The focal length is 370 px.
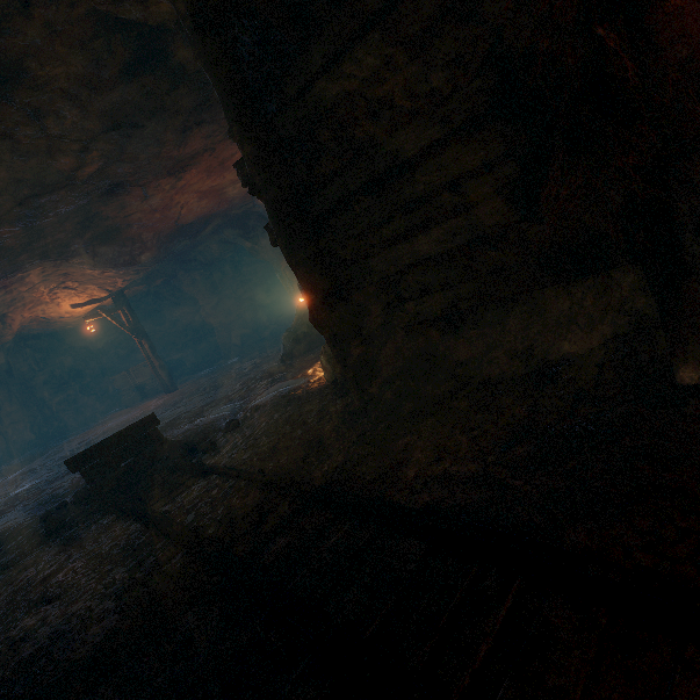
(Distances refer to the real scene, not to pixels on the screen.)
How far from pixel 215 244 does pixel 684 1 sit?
52.3 feet

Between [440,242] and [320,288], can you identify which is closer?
[440,242]

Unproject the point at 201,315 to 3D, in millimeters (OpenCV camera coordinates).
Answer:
(-8339, -1947, 21039)

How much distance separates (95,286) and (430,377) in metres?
14.5

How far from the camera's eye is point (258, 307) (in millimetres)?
21119

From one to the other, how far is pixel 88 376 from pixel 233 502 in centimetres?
2342

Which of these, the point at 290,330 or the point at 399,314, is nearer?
the point at 399,314

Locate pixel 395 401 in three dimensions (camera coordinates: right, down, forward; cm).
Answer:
(47, 52, 373)

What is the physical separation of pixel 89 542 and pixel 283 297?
65.2 feet

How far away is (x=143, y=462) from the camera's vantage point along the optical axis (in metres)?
5.16

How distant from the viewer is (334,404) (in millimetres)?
4703

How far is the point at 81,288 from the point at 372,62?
47.6 feet

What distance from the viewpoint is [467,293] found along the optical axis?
323 cm

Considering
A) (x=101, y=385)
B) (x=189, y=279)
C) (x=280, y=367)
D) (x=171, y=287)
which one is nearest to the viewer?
(x=280, y=367)

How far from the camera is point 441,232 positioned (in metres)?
3.17

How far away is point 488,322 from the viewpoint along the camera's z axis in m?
3.57

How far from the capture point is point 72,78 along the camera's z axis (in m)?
4.59

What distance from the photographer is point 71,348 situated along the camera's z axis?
20527 millimetres

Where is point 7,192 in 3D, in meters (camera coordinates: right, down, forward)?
(-5.50, -2.54, 6.04)

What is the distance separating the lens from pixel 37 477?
957 cm

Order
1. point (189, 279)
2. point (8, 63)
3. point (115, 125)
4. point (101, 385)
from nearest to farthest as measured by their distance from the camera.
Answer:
point (8, 63), point (115, 125), point (189, 279), point (101, 385)

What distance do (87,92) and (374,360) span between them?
16.8ft

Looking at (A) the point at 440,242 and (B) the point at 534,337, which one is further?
(B) the point at 534,337
